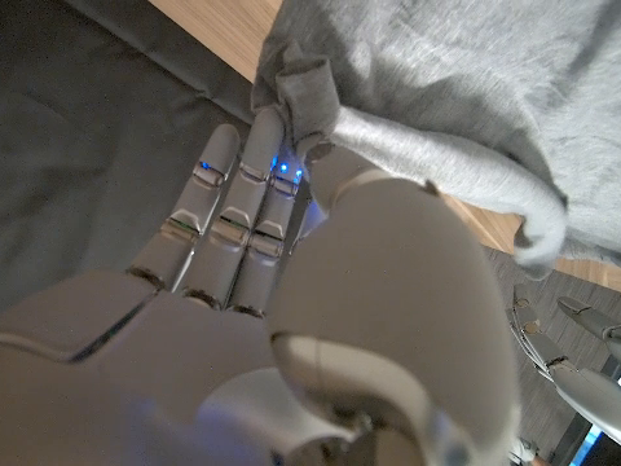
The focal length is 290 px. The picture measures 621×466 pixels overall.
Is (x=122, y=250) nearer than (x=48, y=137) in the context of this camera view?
No

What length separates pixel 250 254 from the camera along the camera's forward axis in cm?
11.7

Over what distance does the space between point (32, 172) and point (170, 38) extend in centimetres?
20.7

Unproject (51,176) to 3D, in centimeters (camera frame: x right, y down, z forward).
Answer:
(-28.6, -5.7, 27.9)

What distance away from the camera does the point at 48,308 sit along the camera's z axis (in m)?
0.053

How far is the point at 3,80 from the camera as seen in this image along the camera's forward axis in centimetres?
24.0

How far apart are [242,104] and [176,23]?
11.3cm

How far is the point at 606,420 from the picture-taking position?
0.965ft

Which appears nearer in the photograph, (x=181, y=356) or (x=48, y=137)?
(x=181, y=356)

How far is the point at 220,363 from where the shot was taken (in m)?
0.057

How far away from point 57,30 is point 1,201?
171mm

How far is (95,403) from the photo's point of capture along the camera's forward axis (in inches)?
1.70

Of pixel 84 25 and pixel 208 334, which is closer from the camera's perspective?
pixel 208 334

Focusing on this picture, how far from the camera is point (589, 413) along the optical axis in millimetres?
302

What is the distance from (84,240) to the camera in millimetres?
312

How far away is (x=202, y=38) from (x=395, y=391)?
0.387 meters

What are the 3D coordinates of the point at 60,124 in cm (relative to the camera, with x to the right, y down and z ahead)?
(-26.8, -10.7, 27.4)
